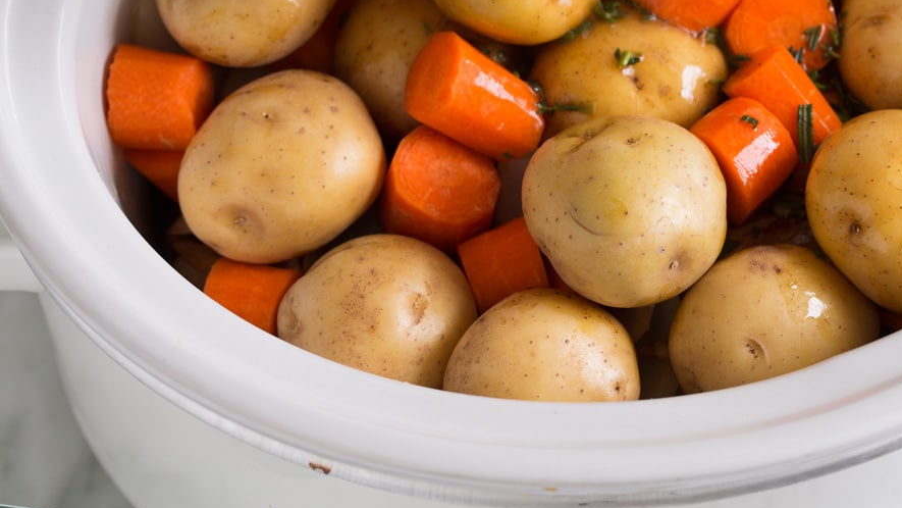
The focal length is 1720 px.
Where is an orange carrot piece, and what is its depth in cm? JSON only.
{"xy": [472, 99], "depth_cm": 43.7}
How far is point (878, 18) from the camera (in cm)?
45.9
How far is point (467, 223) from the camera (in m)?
0.447
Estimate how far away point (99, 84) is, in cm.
44.6
